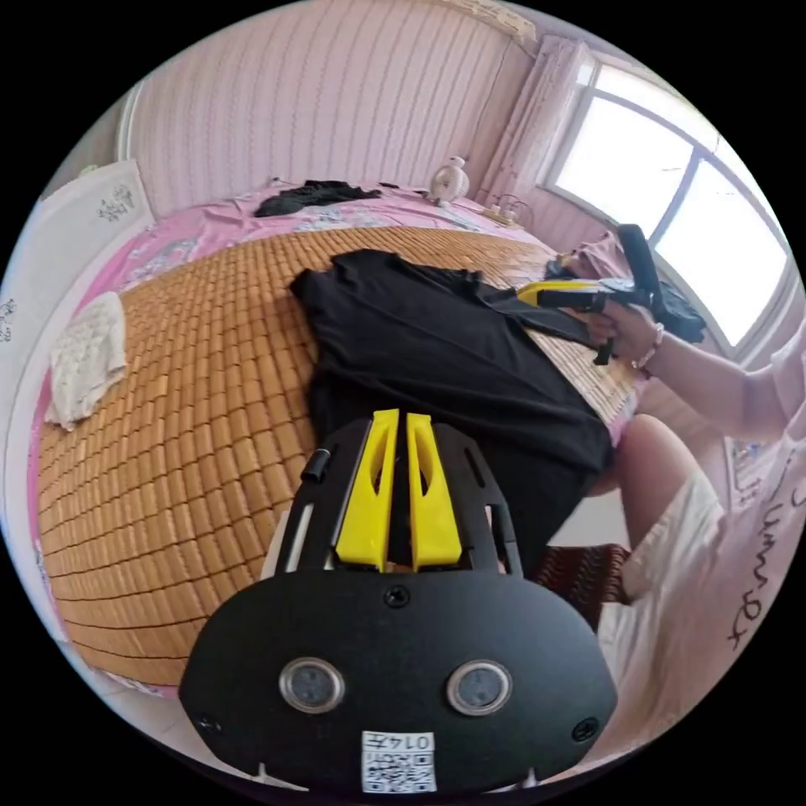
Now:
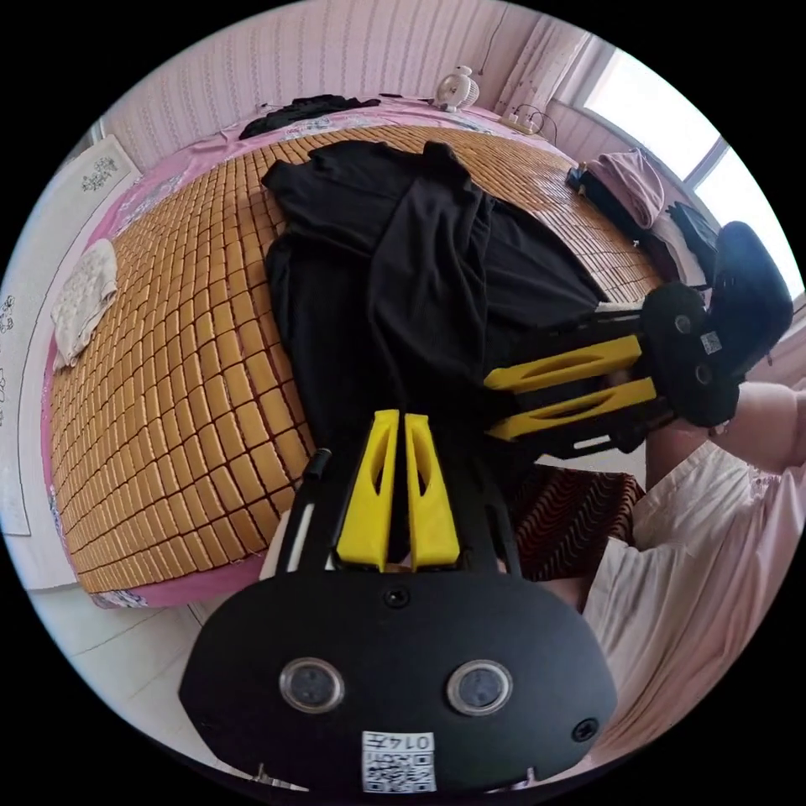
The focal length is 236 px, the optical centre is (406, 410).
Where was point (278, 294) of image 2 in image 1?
[325, 433]
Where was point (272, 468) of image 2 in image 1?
hidden
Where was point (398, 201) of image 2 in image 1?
[416, 331]
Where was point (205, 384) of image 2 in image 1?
[256, 516]
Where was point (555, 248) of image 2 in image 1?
[543, 364]
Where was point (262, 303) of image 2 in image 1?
[307, 438]
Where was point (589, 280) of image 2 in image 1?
[572, 388]
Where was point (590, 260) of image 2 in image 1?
[571, 365]
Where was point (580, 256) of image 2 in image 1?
[563, 363]
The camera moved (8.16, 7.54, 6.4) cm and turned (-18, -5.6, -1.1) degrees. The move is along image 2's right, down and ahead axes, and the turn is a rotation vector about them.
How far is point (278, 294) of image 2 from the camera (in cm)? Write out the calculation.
Same point in image 1: (325, 433)
Lens distortion: too large to triangulate
Depth ~ 25.1 cm
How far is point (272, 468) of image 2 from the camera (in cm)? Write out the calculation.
Same point in image 1: hidden, so can't triangulate
Depth ~ 22.2 cm
